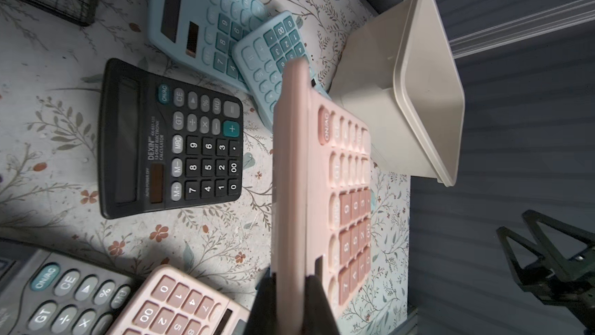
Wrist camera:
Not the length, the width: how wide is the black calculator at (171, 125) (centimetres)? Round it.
14cm

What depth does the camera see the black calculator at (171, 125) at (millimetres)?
222mm

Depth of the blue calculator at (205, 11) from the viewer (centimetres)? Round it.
25cm

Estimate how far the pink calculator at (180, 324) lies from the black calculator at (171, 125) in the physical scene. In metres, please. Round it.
0.18m

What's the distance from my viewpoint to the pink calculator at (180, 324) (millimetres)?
222mm

